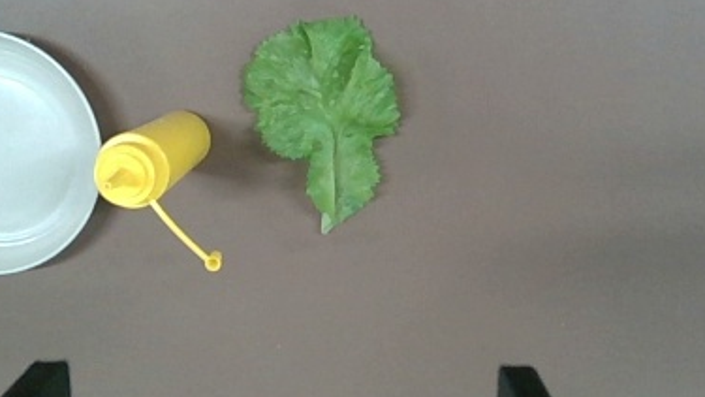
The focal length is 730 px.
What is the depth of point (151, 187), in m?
0.447
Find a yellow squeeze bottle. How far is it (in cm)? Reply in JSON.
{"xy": [143, 160], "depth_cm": 44.5}
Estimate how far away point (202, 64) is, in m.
0.585
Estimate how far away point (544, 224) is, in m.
0.594
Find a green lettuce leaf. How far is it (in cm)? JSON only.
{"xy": [320, 95], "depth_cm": 56.9}
